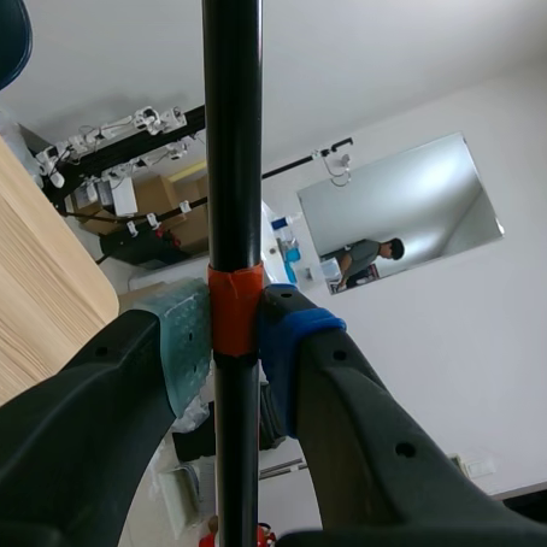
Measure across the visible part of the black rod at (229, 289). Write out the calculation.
Actual span ~ 1.3 cm
Endpoints: (210, 289), (261, 289)
Apparent span = 261 - 210 = 51 px
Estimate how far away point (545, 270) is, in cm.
242.7
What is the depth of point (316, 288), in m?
2.633
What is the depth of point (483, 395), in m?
2.433
